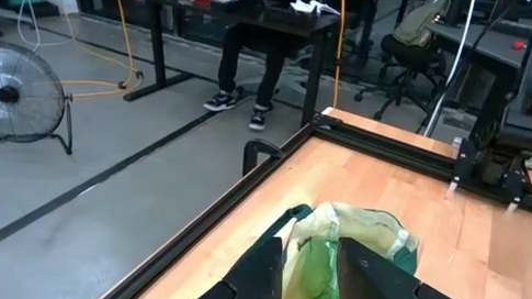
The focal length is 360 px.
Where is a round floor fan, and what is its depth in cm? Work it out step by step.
Position in the image: (12, 100)
Endpoints: (9, 140), (12, 44)
Span in the image = sqrt((12 - 9)^2 + (140 - 44)^2) = 96 px
Physical span: about 53.9 cm
Distance from the camera = focal length * physical span / span in the image = 360 * 53.9 / 96 = 202.1 cm
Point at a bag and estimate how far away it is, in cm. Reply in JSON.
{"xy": [411, 33], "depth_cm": 294.2}
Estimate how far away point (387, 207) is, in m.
0.634
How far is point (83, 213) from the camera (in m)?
1.770
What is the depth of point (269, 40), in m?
2.469
